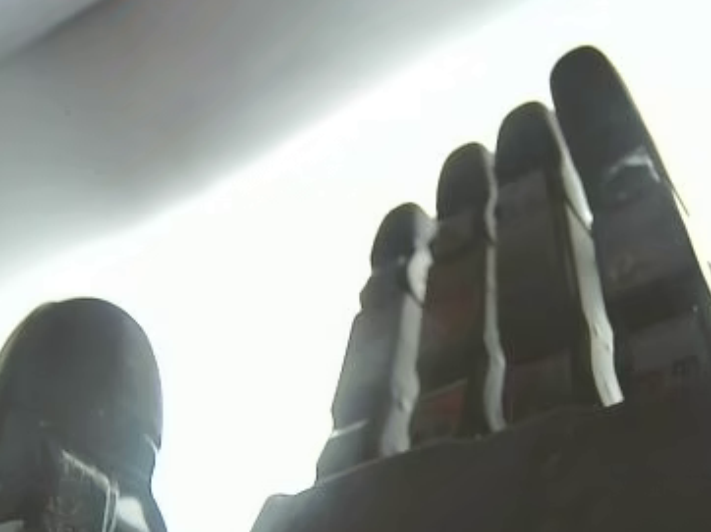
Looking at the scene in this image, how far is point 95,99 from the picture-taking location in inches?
13.49

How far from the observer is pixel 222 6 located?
0.313 m

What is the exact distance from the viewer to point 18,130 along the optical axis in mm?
355

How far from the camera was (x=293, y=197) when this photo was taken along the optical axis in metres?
0.329

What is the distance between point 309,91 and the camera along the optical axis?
0.312m

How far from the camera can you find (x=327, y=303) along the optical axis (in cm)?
34.2

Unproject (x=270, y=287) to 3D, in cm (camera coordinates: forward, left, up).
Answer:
(34.8, 4.5, -1.2)

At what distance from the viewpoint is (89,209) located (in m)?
0.359

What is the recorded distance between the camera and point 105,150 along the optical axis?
34.8cm

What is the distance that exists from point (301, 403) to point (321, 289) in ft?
0.232

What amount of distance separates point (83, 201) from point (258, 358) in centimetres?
12.3

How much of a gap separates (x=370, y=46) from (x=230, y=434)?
22.8cm

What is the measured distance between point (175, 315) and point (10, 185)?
108mm

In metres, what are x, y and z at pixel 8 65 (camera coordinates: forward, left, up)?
(0.347, 0.172, 0.098)

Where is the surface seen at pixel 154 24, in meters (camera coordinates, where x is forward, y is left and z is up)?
(0.324, 0.093, 0.112)

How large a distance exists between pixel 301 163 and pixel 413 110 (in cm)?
6.0

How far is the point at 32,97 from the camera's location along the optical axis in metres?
0.349

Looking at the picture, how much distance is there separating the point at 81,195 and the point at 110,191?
17 mm
